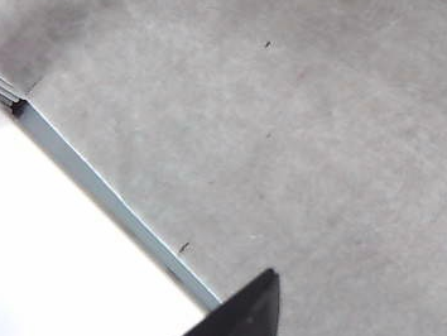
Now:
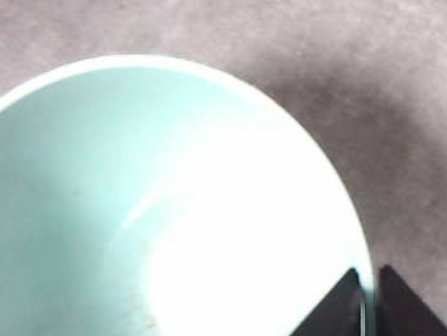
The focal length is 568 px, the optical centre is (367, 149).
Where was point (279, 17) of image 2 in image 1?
[440, 40]
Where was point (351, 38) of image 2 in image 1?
out of view
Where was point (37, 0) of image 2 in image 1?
[315, 25]
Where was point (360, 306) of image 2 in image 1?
on the gripper
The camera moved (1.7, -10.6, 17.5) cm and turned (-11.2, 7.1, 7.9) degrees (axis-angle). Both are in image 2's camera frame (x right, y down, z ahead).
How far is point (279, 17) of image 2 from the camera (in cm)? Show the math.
Match in image 1: (440, 40)
Lens distortion: small
Without the rotation = (440, 40) rotated by (11.2, -7.1, -7.9) degrees = (347, -85)
Parallax in y = -85 - 17 = -102 px
Pixels from centre = -85 - 149 = -234 px
Depth = (focal length * move down - pixels from centre * move ahead) / parallax = (568 * (-10.6) - (-234) * 17.5) / (-102) = (-6020.8 - (-4095)) / (-102) = -1925.8 / (-102) = 18.9 cm
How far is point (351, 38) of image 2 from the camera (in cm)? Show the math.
Match in image 1: out of view, so can't triangulate
Estimated depth: about 18.4 cm
